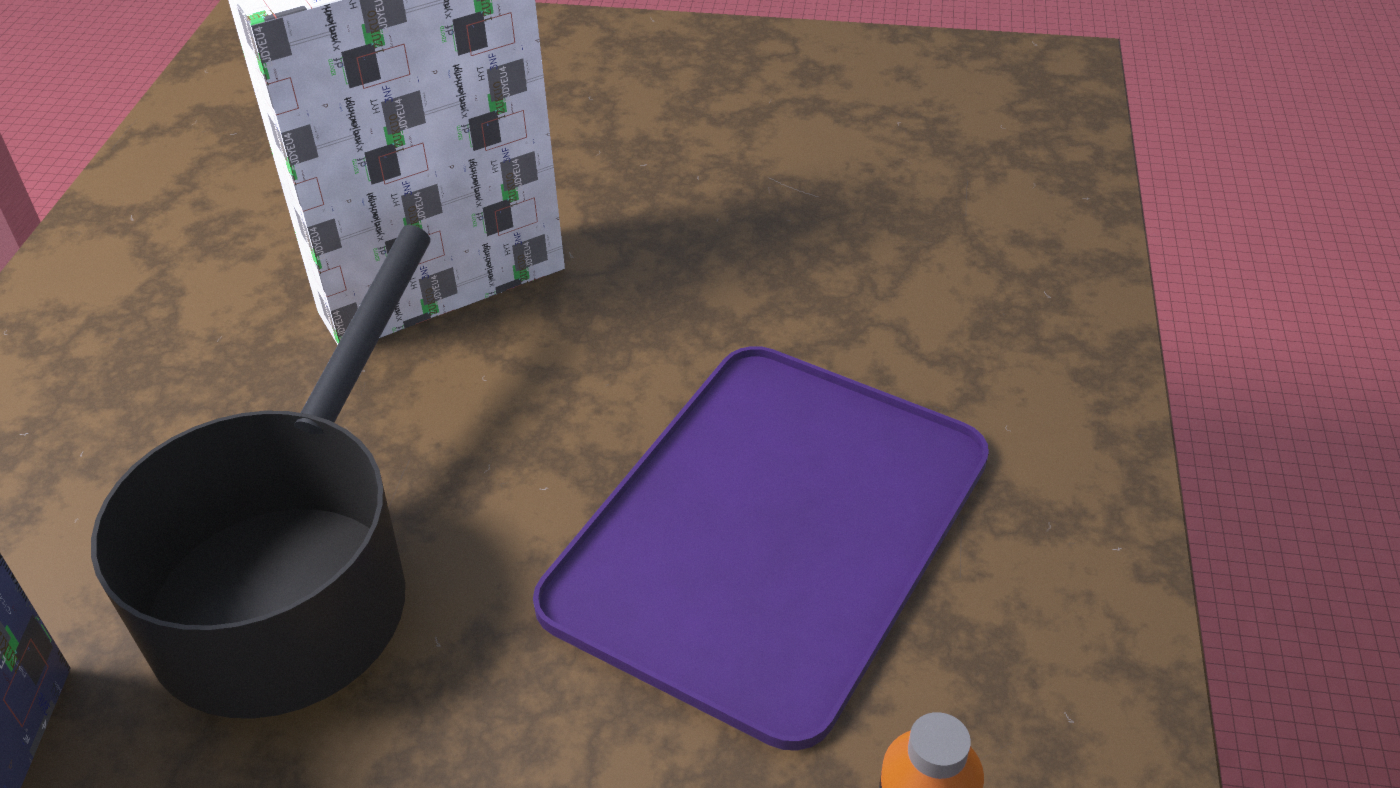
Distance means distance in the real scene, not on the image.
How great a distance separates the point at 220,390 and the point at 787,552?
450mm

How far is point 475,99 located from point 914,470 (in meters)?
0.41

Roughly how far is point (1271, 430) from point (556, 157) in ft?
4.89

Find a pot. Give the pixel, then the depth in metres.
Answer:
[263,541], 0.901 metres

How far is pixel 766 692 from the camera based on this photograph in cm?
81.3

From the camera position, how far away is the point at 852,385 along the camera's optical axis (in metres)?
0.99

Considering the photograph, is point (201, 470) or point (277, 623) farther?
point (201, 470)

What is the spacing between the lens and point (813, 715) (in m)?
0.80

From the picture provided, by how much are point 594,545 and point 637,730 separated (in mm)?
142

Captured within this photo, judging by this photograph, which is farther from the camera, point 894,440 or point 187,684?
point 894,440

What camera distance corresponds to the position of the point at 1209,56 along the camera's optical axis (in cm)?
304.3

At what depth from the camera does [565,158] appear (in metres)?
1.22

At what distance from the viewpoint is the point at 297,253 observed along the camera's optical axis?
1126 mm

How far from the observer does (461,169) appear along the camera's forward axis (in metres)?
0.99

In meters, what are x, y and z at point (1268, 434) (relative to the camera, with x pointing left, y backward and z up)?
(-0.937, -2.209, -0.067)

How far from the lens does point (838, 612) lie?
85.4cm

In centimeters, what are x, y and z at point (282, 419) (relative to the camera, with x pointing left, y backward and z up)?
(26.8, -86.1, -1.6)

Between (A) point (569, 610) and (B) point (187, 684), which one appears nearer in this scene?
(B) point (187, 684)
